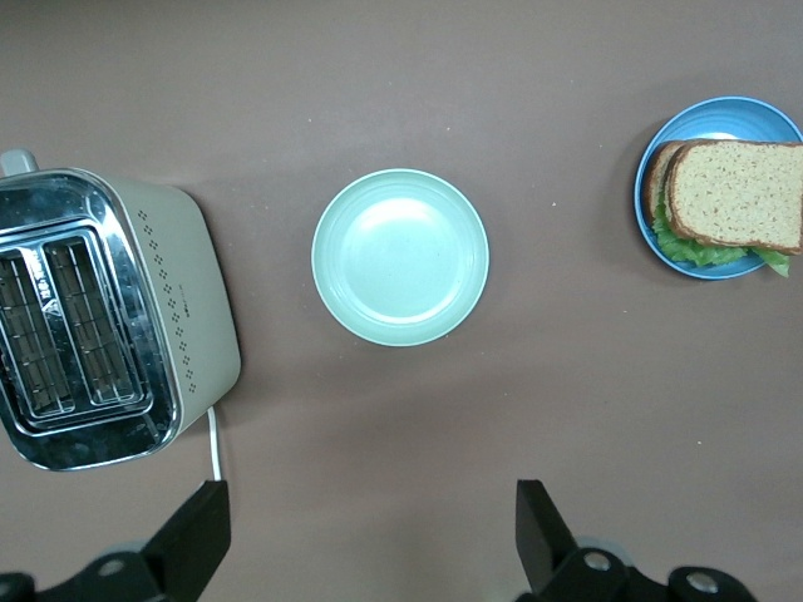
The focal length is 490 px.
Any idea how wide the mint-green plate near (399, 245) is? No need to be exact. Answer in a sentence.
It measures about 198mm.
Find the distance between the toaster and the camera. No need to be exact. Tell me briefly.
394mm.
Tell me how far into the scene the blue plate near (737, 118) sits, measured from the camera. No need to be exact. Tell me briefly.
540mm from the camera.
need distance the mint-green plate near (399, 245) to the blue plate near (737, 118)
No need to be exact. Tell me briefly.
Just about 404mm.
